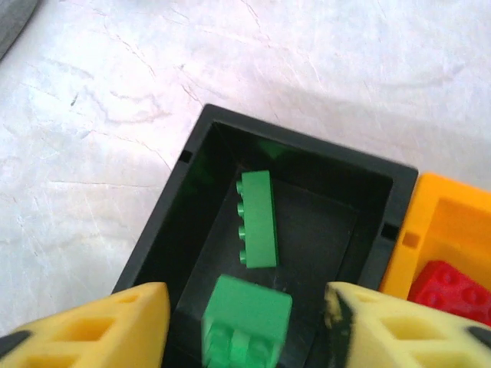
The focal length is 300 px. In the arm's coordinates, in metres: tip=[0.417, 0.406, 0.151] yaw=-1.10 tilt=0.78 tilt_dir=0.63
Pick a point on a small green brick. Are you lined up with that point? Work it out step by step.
Small green brick: pixel (255, 188)
Going straight down, the gripper lands at: (274, 288)
Offset right in the image ≈ -0.008 m
Offset up in the image ≈ 0.065 m
Image right, in the arm's axes = (cos(yaw), sin(yaw)) = (cos(-1.10), sin(-1.10)) = (0.454, -0.891)
Image up, in the arm's axes = (-sin(yaw), cos(yaw)) = (0.891, 0.454)
Move = offset right × image right + offset up × image up = -0.008 × (0.454, -0.891) + 0.065 × (0.891, 0.454) = (0.054, 0.037) m
New position = tip + move = (0.417, 0.406) + (0.054, 0.037) = (0.471, 0.443) m
Length of the move = √(0.054² + 0.037²) = 0.065 m
Lined up (within 0.02 m)? 0.065 ≥ 0.02, so no
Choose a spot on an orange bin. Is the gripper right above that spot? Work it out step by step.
Orange bin: pixel (447, 221)
Going straight down, the gripper lands at: (274, 288)
Offset right in the image ≈ 0.100 m
Offset up in the image ≈ 0.035 m
Image right, in the arm's axes = (cos(yaw), sin(yaw)) = (cos(-1.10), sin(-1.10)) = (0.454, -0.891)
Image up, in the arm's axes = (-sin(yaw), cos(yaw)) = (0.891, 0.454)
Move = offset right × image right + offset up × image up = 0.100 × (0.454, -0.891) + 0.035 × (0.891, 0.454) = (0.077, -0.073) m
New position = tip + move = (0.417, 0.406) + (0.077, -0.073) = (0.494, 0.333) m
Length of the move = √(0.077² + (-0.073)²) = 0.106 m
Lined up (within 0.02 m)? 0.106 ≥ 0.02, so no
